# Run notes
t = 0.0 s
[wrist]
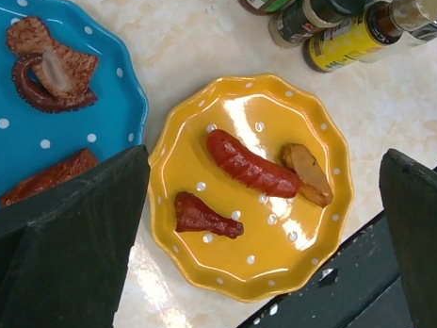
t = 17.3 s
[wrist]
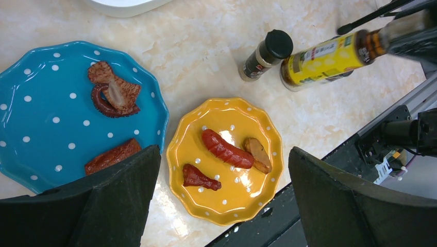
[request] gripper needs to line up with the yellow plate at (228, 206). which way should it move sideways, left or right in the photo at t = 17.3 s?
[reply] Right
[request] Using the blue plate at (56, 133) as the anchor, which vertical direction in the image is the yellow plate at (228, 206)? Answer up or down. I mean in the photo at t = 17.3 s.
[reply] Down
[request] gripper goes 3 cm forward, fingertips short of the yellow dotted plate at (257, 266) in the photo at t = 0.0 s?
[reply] Yes
